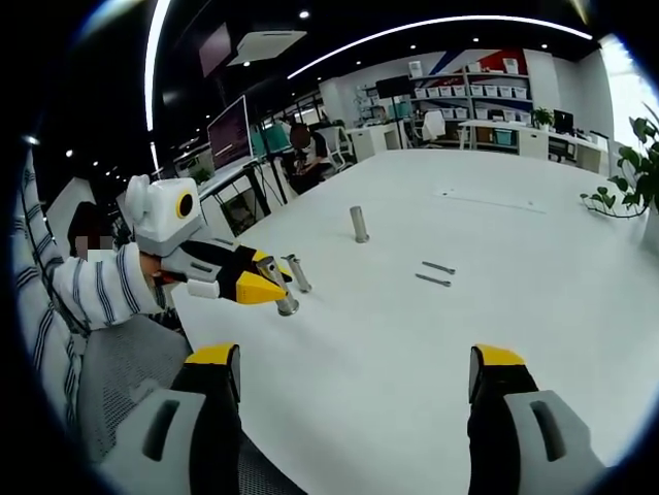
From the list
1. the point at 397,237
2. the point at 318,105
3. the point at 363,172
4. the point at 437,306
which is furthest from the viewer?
the point at 318,105

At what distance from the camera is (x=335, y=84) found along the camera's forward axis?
4.868 metres

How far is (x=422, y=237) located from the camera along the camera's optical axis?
35.1 cm

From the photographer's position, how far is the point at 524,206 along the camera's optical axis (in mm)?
329

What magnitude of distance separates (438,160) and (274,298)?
81.0cm

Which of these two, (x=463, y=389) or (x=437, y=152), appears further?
(x=437, y=152)

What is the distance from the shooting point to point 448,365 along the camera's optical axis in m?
0.167

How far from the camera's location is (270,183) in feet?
6.815

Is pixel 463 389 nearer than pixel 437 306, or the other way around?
pixel 463 389

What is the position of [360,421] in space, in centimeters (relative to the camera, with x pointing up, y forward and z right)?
(-15.6, 14.9, 2.5)

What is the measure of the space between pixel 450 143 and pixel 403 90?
6.177 ft

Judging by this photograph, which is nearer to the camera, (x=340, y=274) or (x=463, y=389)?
(x=463, y=389)

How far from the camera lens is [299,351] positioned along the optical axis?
9.34 inches

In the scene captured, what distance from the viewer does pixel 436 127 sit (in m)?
3.447

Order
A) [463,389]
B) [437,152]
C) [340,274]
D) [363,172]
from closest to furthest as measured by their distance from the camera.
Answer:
[463,389]
[340,274]
[363,172]
[437,152]

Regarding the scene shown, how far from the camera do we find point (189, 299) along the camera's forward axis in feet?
1.321

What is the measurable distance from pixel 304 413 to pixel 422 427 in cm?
11.2

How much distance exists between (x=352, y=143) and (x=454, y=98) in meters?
2.799

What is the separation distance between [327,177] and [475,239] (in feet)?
8.038

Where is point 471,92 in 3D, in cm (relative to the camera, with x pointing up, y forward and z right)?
(328.6, 294.9, 287.0)

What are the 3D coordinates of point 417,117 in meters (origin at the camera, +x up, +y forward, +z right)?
(3.017, 4.081, 1.949)

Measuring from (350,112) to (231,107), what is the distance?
18.449 ft

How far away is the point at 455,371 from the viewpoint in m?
0.158
